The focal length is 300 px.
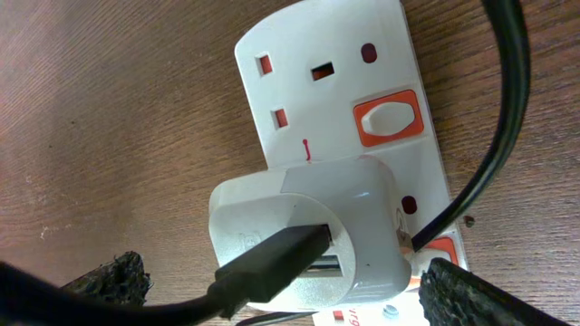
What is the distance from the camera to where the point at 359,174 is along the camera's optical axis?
0.276ft

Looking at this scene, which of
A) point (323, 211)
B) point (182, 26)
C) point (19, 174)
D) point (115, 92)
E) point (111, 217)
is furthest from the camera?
point (19, 174)

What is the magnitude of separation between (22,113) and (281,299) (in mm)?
307

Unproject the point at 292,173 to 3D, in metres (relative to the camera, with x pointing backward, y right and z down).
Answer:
(-0.092, 0.002, 0.004)

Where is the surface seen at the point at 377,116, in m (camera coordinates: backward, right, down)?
(-0.103, 0.032, -0.016)

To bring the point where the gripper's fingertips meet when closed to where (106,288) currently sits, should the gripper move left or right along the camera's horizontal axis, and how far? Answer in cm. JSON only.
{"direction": "left", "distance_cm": 4.7}

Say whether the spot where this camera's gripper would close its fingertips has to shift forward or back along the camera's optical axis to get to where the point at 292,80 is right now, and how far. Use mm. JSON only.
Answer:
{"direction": "forward", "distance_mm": 21}

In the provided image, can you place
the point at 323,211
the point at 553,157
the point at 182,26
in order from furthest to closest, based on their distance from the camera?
the point at 182,26 → the point at 553,157 → the point at 323,211

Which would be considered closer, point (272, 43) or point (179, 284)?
point (272, 43)

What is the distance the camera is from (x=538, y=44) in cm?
10.1

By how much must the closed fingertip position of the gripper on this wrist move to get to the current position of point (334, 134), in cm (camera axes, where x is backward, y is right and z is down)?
(-1.6, 1.8, -4.5)

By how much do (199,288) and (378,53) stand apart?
0.597 ft

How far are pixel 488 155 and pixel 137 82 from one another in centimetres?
19.6

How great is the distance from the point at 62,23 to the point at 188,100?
0.440ft

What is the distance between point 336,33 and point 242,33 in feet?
0.21

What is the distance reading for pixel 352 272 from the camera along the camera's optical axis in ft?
0.26

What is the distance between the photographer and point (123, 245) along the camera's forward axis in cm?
23.0

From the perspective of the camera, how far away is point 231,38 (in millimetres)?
154

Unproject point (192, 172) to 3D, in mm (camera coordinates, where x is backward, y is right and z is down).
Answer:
(-183, -59, 7)

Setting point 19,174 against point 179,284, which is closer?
point 179,284

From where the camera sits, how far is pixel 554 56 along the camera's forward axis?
0.10 metres

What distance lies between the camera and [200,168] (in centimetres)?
18.0

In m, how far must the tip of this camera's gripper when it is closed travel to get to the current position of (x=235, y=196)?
0.03

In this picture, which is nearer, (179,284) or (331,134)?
(331,134)

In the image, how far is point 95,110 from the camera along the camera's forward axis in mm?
216

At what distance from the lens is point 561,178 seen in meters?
0.10

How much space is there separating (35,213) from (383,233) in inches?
13.67
